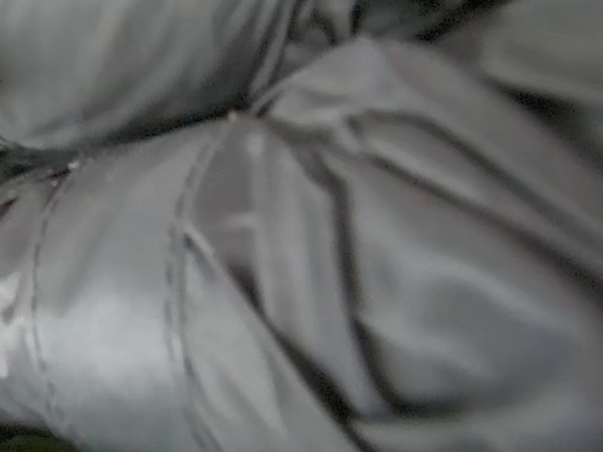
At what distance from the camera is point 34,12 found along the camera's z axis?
0.07 meters

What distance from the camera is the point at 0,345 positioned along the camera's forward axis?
0.249ft

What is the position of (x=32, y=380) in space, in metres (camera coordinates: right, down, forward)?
(-0.037, 0.020, 0.074)

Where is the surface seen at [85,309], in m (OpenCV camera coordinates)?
(-0.026, 0.009, 0.065)

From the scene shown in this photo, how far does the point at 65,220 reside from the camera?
0.07 meters

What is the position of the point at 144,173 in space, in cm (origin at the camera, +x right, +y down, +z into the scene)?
(-1.8, -0.6, 6.3)

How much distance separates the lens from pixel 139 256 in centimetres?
6.1

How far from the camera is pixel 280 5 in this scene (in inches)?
2.54

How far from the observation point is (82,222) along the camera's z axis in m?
0.07

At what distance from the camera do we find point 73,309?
0.217 ft

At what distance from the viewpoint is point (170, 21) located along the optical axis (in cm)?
6.7

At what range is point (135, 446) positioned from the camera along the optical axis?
2.77 inches

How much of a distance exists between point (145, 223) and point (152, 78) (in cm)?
2.1
